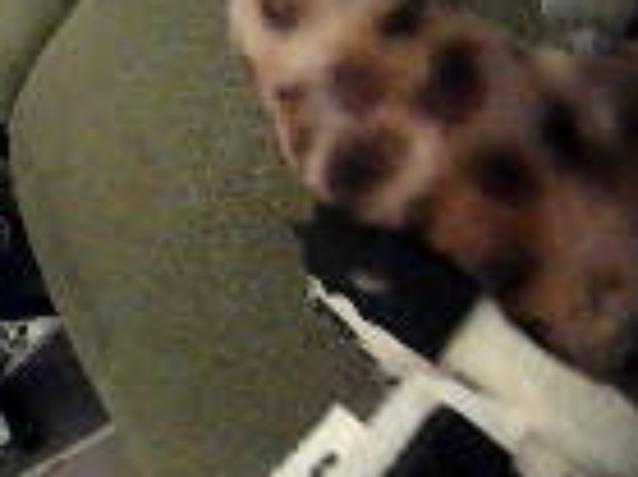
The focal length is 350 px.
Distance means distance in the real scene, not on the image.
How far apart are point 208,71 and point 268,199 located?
0.065 meters

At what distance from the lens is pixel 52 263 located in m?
0.159

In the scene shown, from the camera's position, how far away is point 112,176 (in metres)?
0.145

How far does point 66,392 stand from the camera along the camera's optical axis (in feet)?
0.926

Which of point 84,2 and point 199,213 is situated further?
point 84,2

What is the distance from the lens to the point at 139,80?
5.78 inches

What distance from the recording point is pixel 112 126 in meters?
0.149

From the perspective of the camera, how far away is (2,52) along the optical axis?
195mm

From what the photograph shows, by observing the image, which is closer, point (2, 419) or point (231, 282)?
point (231, 282)

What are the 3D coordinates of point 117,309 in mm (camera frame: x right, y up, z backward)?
(-93, -31, -139)

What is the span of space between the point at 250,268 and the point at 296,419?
5.9 cm

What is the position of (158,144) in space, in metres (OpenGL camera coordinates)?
(-0.068, 0.044, -0.140)

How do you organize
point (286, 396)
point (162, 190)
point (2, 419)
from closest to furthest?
point (286, 396) → point (162, 190) → point (2, 419)

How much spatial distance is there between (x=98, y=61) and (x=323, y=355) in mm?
190

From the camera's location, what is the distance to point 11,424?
281 mm

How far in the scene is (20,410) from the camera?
0.966ft

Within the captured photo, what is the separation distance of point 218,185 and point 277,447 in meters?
0.104

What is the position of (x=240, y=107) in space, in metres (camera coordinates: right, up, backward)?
(-0.028, 0.053, -0.133)

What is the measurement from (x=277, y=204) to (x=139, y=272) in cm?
6.9

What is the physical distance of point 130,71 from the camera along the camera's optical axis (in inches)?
5.88

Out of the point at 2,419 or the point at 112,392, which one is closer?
the point at 112,392

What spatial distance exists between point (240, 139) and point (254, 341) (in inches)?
3.05

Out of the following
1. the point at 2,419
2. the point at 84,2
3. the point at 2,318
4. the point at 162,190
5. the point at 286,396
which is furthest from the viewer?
the point at 2,419
